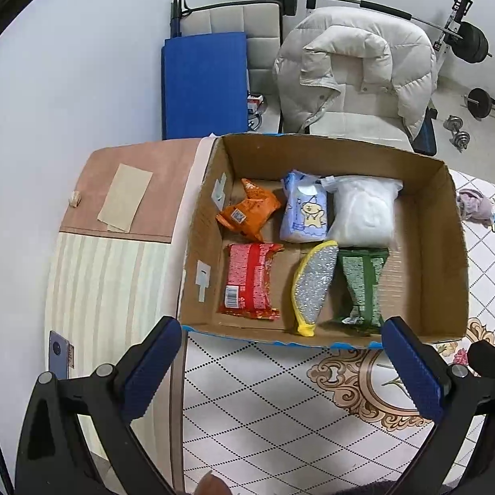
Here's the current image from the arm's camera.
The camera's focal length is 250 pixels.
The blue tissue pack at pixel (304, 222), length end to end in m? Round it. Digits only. 0.10
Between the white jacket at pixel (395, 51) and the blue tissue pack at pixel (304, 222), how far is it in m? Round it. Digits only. 0.72
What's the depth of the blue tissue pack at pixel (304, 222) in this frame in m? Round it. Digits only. 0.34
